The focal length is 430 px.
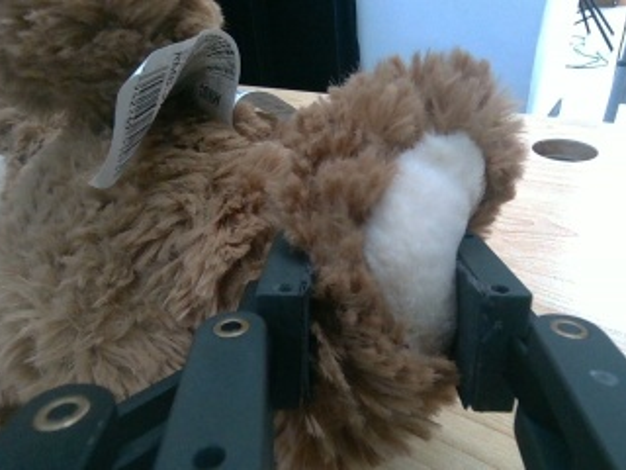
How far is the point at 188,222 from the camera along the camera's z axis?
13.5cm

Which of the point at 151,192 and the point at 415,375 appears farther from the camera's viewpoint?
the point at 151,192

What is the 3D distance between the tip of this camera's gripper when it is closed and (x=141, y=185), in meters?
0.08

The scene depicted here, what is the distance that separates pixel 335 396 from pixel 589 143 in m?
0.38

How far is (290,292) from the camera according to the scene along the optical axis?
0.244 ft

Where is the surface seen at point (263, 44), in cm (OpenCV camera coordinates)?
(-18.9, -73.2, 163.8)

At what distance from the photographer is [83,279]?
13.4 cm

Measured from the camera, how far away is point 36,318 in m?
0.13

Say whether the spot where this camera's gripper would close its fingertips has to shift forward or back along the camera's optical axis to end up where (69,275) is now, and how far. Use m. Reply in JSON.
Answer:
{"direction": "forward", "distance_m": 0.023}

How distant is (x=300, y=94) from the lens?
571mm

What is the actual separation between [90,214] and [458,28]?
176.5 centimetres

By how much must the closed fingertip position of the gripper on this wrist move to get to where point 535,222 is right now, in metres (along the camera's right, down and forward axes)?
(0.124, -0.014, 0.147)

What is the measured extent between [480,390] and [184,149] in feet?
0.38

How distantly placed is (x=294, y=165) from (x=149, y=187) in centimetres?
6.8

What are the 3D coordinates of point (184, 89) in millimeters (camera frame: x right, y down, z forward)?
(-40, -46, 135)

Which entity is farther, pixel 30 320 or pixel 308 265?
pixel 30 320

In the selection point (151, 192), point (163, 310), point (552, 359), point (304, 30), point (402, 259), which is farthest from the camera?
point (304, 30)

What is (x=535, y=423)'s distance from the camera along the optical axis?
0.07 m

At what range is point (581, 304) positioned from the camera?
0.20m

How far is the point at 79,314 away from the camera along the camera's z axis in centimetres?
12.7

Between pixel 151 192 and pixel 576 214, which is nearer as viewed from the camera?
pixel 151 192

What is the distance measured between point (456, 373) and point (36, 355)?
0.339 feet

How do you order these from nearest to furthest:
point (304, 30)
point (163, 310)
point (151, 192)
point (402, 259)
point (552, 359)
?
1. point (552, 359)
2. point (402, 259)
3. point (163, 310)
4. point (151, 192)
5. point (304, 30)

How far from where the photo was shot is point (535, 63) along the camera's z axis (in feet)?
4.97

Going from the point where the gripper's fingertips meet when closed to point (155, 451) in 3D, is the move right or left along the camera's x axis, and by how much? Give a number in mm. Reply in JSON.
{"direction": "left", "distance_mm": 37}

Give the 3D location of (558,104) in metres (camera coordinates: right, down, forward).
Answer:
(1.237, -0.656, 2.061)
